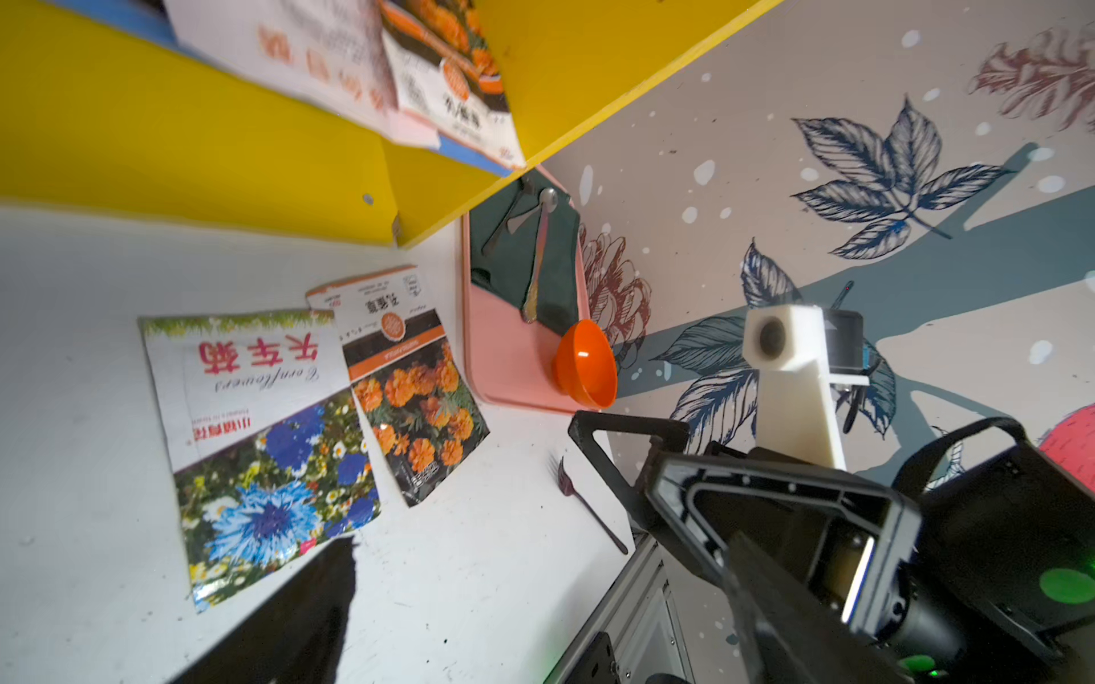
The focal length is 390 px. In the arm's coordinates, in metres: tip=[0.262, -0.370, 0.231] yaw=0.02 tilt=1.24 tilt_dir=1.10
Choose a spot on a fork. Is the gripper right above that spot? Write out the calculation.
Fork: pixel (564, 480)
Going straight down, the gripper lands at: (217, 562)
Offset right in the image ≈ 0.334 m
Offset up in the image ≈ 0.085 m
Image right, in the arm's axes = (cos(yaw), sin(yaw)) = (cos(0.02), sin(0.02)) = (1.000, 0.020)
Image up, in the arm's axes = (-sin(yaw), cos(yaw)) = (-0.020, 1.000)
Move = offset right × image right + offset up × image up = 0.334 × (1.000, 0.020) + 0.085 × (-0.020, 1.000) = (0.332, 0.092) m
New position = tip + move = (0.262, -0.370) + (0.332, 0.092) = (0.594, -0.278) m
Distance to move = √(0.332² + 0.092²) = 0.345 m
Lined up (within 0.02 m)? 0.345 ≥ 0.02, so no
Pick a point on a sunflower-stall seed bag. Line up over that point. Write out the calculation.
Sunflower-stall seed bag: pixel (271, 468)
Going straight down, the gripper lands at: (217, 562)
Offset right in the image ≈ 0.012 m
Offset up in the image ≈ 0.047 m
Image right, in the arm's axes = (cos(yaw), sin(yaw)) = (cos(0.02), sin(0.02)) = (1.000, 0.020)
Image up, in the arm's axes = (-sin(yaw), cos(yaw)) = (-0.020, 1.000)
Move = offset right × image right + offset up × image up = 0.012 × (1.000, 0.020) + 0.047 × (-0.020, 1.000) = (0.011, 0.047) m
New position = tip + move = (0.262, -0.370) + (0.011, 0.047) = (0.273, -0.323) m
Distance to move = √(0.011² + 0.047²) = 0.048 m
Lined up before moving (within 0.02 m)? 0.048 ≥ 0.02, so no
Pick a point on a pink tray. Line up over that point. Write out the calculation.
Pink tray: pixel (511, 347)
Going straight down, the gripper lands at: (217, 562)
Offset right in the image ≈ 0.220 m
Offset up in the image ≈ 0.211 m
Image right, in the arm's axes = (cos(yaw), sin(yaw)) = (cos(0.02), sin(0.02)) = (1.000, 0.020)
Image up, in the arm's axes = (-sin(yaw), cos(yaw)) = (-0.020, 1.000)
Move = offset right × image right + offset up × image up = 0.220 × (1.000, 0.020) + 0.211 × (-0.020, 1.000) = (0.216, 0.215) m
New position = tip + move = (0.262, -0.370) + (0.216, 0.215) = (0.478, -0.155) m
Distance to move = √(0.216² + 0.215²) = 0.305 m
Lined up before moving (within 0.02 m)? 0.305 ≥ 0.02, so no
